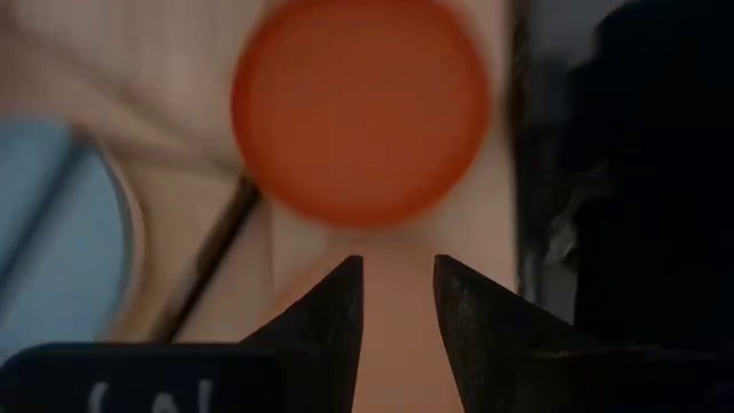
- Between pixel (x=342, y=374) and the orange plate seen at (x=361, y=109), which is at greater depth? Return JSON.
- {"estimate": "orange plate seen at (x=361, y=109)"}
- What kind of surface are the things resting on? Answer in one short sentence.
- They are on a pale, light brown surface that looks like a tabletop.
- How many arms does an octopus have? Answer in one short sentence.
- An octopus has eight arms.
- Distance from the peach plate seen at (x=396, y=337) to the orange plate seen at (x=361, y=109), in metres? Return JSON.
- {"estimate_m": 0.183}
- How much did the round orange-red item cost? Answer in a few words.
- Can't tell from the photo.
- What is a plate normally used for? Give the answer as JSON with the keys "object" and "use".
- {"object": "plate", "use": "holding or serving food"}
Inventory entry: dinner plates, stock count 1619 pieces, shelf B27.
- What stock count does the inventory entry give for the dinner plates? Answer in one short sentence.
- The entry gives a stock count of 1619 pieces.
